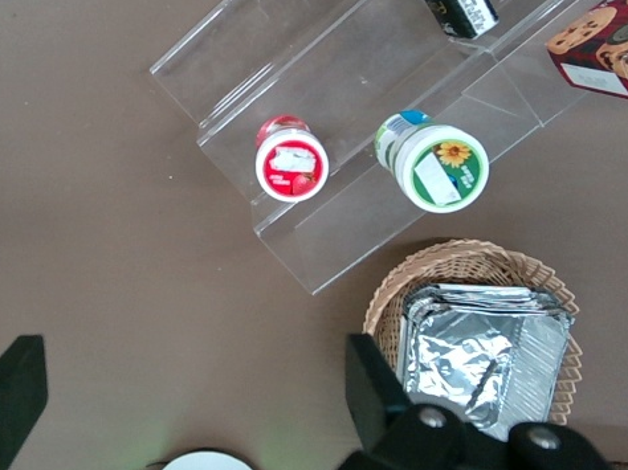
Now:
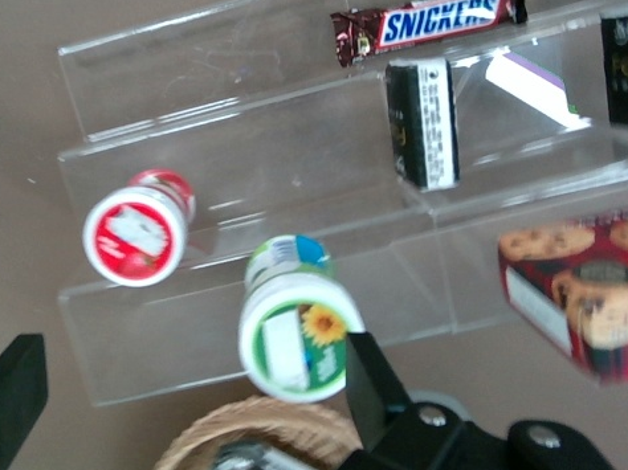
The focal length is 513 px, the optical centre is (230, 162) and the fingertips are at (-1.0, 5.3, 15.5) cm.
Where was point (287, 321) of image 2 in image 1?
[429, 161]
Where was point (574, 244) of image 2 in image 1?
[602, 20]
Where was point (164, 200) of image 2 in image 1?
[300, 131]
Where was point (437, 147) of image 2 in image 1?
[472, 2]
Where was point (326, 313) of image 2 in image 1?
[452, 144]
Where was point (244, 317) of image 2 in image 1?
[399, 174]
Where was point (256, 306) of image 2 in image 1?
[404, 164]
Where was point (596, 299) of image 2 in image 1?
out of view
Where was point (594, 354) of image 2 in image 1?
out of view
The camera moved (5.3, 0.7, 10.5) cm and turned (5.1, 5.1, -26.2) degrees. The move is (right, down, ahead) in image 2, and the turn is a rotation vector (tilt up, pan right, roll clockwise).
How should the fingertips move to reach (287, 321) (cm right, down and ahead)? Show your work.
Same point in image 1: (429, 161)
Lens distortion: small
Corrected for the turn = (429, 161) rotated by (-5.1, -5.1, 26.2) degrees = (352, 281)
Shift in x = 352 - 287 = 65 px
Pixels from centre = 352 - 230 = 122 px
Depth = (focal length * move right - pixels from centre * move ahead) / shift = (513 * 5.3 - 122 * 10.5) / 65 = (2718.9 - 1281) / 65 = 1437.9 / 65 = 22.1 cm
Right of the camera = (x - centre x) * depth / focal length = (287 - 230) * 22.1 / 513 = 2.5 cm
Down from the camera = (y - centre y) * depth / focal length = (321 - 162) * 22.1 / 513 = 6.8 cm
Offset = (right, down, depth) - fingertips = (2.5, 6.8, 22.1) - (-1.0, 5.3, 15.5) = (3.5, 1.5, 6.6) cm
Is that point where the fingertips would close? no
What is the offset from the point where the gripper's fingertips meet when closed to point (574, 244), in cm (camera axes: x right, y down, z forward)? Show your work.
Same point in image 1: (602, 20)
Lens distortion: small, but the shift is too small to rely on once the turn is undone
Depth ≈ 26.1 cm
Right of the camera ≈ 17.8 cm
Down from the camera ≈ 4.2 cm
Offset = (right, down, depth) - fingertips = (17.8, 4.2, 26.1) - (-1.0, 5.3, 15.5) = (18.8, -1.1, 10.6) cm
Is that point where the fingertips would close? no
